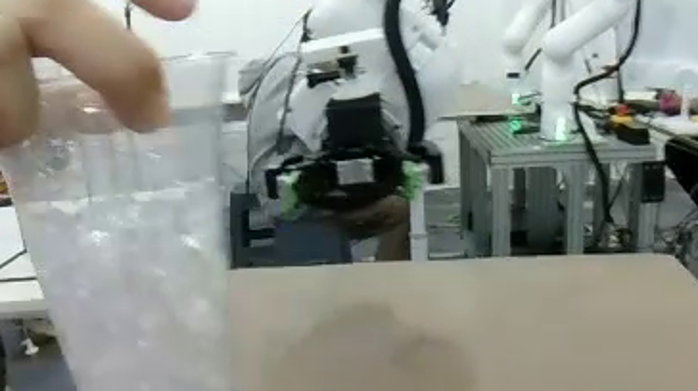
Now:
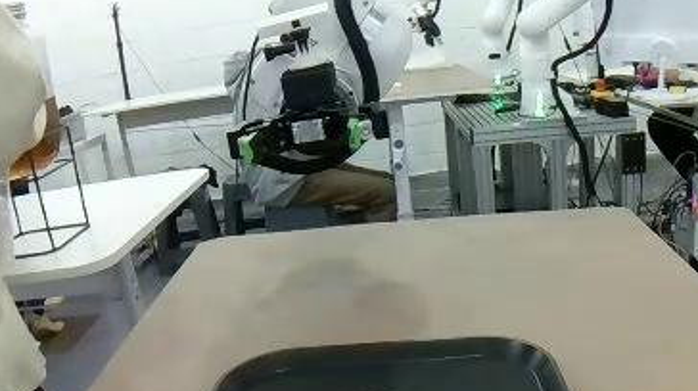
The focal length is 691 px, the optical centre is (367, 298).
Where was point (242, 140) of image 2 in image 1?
[282, 180]
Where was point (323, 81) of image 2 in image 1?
[371, 115]
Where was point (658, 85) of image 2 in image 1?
[681, 113]
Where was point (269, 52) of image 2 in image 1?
[312, 79]
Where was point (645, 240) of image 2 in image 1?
[695, 295]
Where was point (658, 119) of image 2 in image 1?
[675, 146]
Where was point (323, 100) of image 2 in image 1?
[370, 136]
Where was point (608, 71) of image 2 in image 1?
[628, 96]
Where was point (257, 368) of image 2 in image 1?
out of view
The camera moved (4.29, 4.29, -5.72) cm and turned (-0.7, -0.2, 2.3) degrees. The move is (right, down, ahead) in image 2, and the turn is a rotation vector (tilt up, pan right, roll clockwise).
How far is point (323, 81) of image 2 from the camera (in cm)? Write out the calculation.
Match in image 1: (371, 115)
Lens distortion: too large to triangulate
Depth ≈ 66.9 cm
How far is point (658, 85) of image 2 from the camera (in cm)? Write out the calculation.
Match in image 1: (681, 113)
Lens distortion: too large to triangulate
Depth ≈ 249.7 cm
